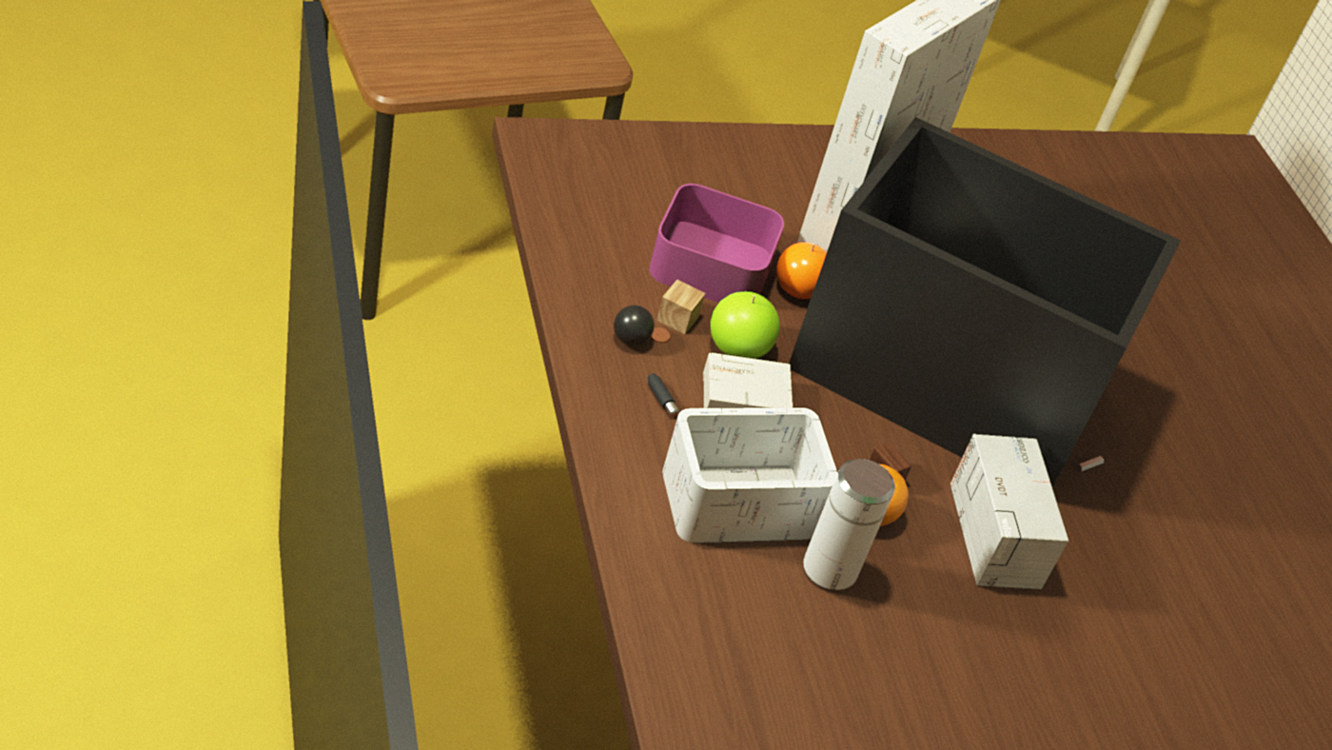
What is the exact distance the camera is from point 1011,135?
2176mm

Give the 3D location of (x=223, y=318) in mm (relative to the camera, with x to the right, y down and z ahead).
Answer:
(-730, -93, 2771)

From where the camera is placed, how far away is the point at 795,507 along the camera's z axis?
1.580 meters

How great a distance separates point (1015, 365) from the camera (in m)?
1.639

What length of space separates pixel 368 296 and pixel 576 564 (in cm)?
60.2

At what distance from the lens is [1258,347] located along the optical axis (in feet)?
6.439

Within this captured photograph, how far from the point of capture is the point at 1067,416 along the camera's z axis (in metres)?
1.644

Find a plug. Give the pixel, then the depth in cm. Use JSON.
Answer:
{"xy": [662, 394], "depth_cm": 170.3}

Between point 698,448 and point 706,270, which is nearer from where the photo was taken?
point 698,448

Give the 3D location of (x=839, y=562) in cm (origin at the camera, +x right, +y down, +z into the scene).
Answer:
(16.0, 17.2, 154.7)

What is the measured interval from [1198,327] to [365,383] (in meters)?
1.022

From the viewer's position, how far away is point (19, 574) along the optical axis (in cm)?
234.9

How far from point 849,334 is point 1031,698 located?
41.0 centimetres

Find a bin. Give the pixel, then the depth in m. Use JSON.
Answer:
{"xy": [715, 243], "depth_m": 1.904}

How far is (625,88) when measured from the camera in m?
2.676

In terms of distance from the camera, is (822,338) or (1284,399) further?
(1284,399)

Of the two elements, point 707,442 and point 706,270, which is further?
point 706,270

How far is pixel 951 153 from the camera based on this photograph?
1.760m

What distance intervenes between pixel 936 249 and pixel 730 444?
274 millimetres
